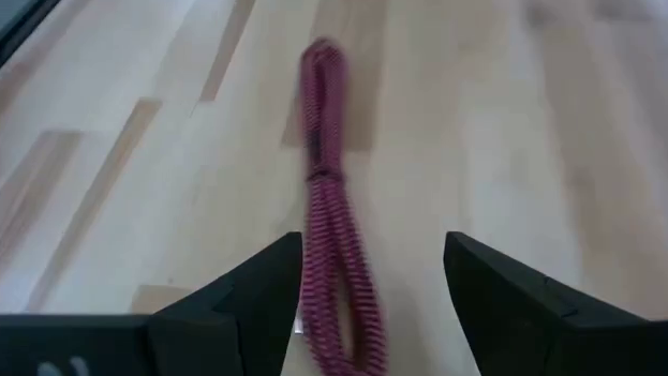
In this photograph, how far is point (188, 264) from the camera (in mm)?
144

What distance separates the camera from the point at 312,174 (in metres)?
0.157

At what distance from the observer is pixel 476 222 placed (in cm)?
14.6

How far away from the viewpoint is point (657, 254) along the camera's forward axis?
0.134 m

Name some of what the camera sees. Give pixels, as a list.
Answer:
- cable [329, 209]

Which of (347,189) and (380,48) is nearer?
(347,189)

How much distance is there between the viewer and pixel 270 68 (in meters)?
0.200

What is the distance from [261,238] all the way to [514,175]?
11.8cm

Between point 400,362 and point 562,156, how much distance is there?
121 mm

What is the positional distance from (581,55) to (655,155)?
72 millimetres

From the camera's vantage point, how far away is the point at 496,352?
0.244 feet

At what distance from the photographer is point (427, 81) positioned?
188 mm

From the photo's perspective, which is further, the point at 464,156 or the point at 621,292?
the point at 464,156

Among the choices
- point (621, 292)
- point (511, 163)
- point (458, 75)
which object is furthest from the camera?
point (458, 75)

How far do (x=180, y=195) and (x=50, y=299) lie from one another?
0.207 feet

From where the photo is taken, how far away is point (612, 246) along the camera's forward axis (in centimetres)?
13.7

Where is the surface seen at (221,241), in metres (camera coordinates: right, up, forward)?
(-0.048, -0.023, 0.148)

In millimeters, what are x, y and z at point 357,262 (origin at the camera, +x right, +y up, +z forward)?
(9, -30, 135)
